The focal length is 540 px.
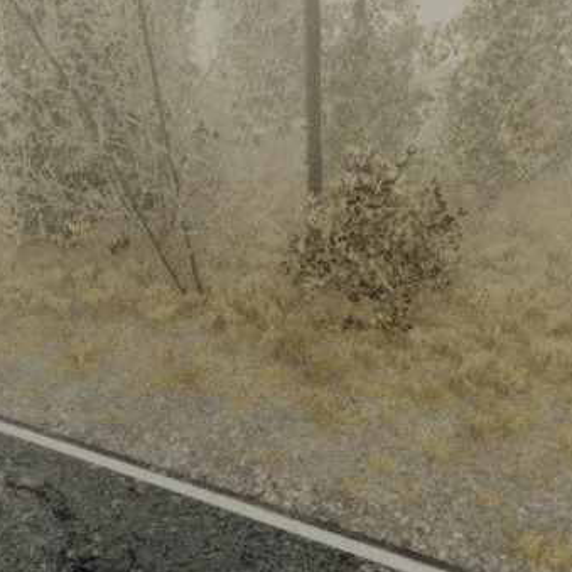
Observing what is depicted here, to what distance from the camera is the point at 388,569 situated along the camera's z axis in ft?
17.3

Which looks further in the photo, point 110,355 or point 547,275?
point 547,275

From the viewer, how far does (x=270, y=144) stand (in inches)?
654

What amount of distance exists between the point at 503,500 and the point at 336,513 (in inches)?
74.5

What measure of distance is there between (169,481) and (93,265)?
246 inches

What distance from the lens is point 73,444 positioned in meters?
7.11

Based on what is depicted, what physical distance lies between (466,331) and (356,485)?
151 inches

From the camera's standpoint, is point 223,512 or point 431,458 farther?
point 431,458

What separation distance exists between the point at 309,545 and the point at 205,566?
3.78 feet

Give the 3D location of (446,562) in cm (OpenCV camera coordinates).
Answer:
(166, 289, 542)

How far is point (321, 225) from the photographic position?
9.30 metres

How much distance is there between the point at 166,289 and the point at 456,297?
519 cm

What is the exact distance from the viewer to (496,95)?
9407 mm

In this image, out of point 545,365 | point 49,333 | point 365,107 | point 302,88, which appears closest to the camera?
point 545,365

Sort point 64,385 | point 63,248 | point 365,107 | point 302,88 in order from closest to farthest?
point 64,385
point 63,248
point 365,107
point 302,88

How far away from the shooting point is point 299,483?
21.2 ft

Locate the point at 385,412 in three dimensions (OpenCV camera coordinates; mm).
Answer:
(1305, 1720, 7161)

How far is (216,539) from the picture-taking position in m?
5.64

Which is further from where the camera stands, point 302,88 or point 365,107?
point 302,88

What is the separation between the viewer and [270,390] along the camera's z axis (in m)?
8.00

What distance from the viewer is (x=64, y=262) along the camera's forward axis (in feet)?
39.7

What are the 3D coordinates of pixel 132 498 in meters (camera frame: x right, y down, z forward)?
(-1.89, 2.63, 6.19)
